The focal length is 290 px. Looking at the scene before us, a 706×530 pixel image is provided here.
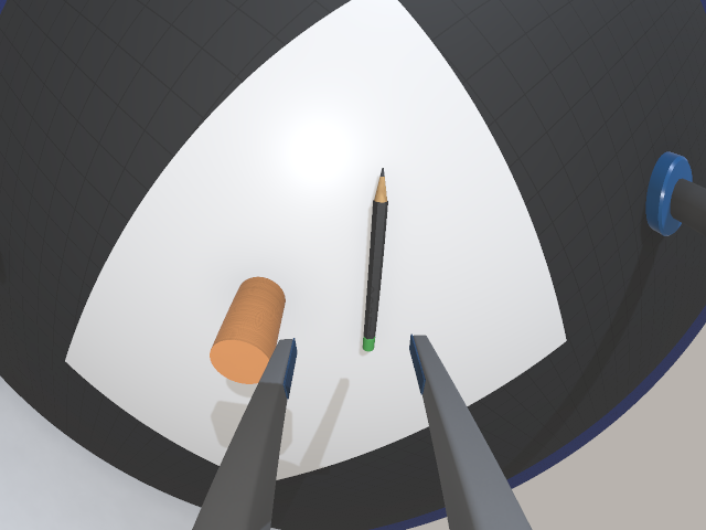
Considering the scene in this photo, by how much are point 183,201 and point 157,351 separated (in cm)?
15.4

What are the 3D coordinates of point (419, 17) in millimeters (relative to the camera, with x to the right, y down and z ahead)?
(38, -140, 119)

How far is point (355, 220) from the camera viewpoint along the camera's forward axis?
175 mm

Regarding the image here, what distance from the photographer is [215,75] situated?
0.128m

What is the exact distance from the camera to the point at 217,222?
0.555 ft

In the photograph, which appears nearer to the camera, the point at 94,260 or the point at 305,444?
the point at 94,260

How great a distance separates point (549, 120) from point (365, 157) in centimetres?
13.2

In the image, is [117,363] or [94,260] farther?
[117,363]

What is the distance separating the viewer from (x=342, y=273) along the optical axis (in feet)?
0.631

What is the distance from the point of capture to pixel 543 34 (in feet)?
0.391

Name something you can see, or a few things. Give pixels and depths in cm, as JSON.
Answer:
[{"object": "cylinder", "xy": [249, 331], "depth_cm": 14.2}, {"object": "pencil", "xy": [375, 263], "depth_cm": 18.1}]

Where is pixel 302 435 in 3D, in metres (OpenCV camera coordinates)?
(-0.057, 0.195, 0.289)

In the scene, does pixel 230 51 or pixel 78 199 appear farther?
pixel 78 199

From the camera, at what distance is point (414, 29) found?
12.2cm

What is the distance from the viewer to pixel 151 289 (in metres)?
0.188

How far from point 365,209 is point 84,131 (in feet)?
0.695

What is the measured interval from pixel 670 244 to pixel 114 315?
0.623 meters

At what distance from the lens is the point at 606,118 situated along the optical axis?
145mm
